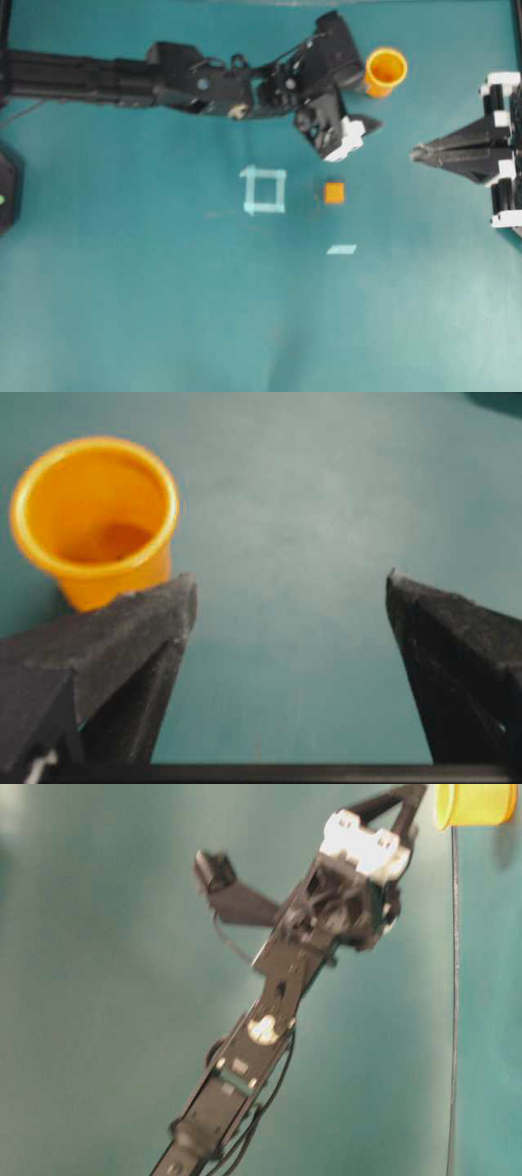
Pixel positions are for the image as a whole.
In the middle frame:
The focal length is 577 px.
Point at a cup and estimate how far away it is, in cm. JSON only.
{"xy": [94, 509], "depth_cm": 26.2}
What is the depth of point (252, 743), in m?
0.249
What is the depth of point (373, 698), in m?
0.263
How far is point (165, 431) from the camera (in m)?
0.317
